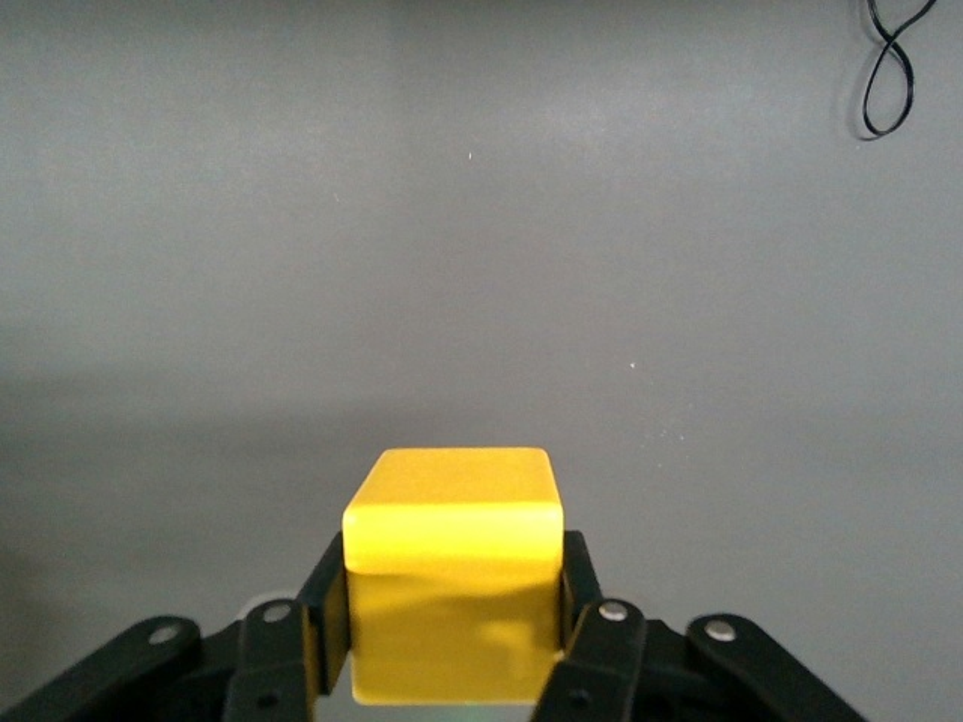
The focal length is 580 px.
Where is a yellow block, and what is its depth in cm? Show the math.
Pixel: (453, 530)
Opposite edges: (348, 576), (558, 576)
Size in pixels = 558 - 348 = 210 px
Physical size ≈ 4.7 cm
Distance from the camera = focal length * physical size / size in pixels = 580 * 4.7 / 210 = 13.0 cm
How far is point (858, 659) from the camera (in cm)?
59.5
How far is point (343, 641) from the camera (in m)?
0.142
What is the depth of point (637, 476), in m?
0.558
